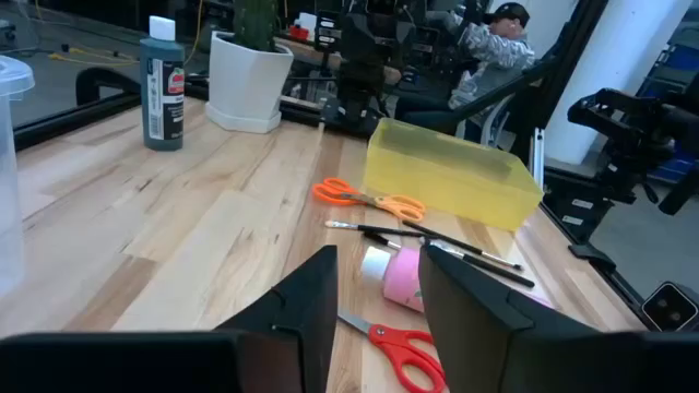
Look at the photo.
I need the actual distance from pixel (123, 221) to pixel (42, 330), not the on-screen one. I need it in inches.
5.1 inches

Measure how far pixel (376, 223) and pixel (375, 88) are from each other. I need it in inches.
13.8 inches

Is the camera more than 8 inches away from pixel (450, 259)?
no

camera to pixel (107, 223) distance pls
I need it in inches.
13.0 inches

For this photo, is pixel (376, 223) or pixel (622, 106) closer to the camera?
pixel (376, 223)

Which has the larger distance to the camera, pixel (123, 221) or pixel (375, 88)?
pixel (375, 88)

